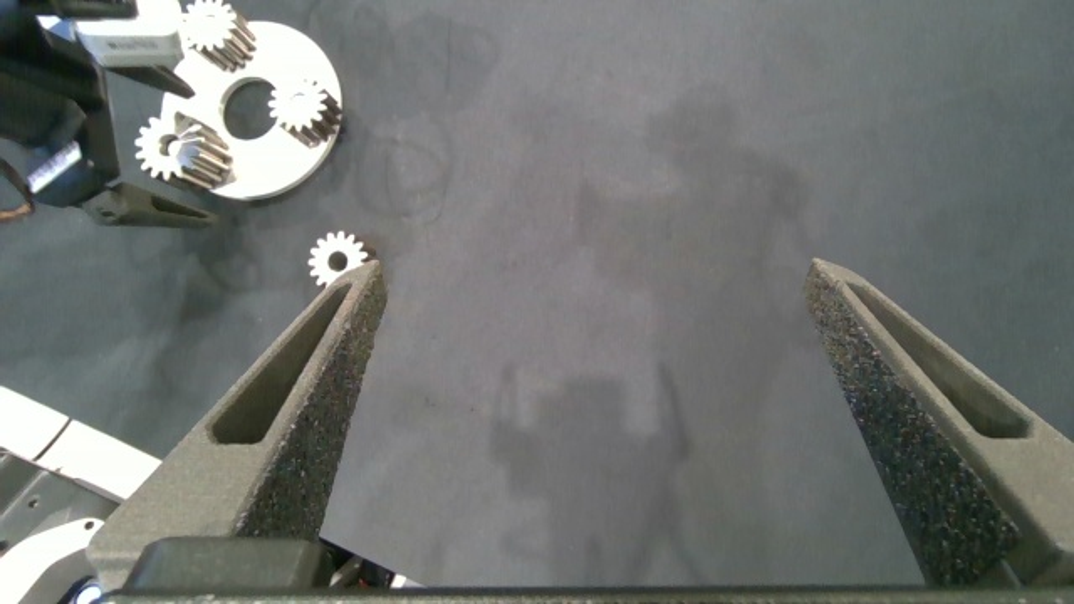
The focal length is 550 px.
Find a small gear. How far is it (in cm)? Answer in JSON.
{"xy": [338, 254], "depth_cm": 37.8}
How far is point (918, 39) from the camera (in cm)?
38.6
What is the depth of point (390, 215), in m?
0.400
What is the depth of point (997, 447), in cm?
7.5
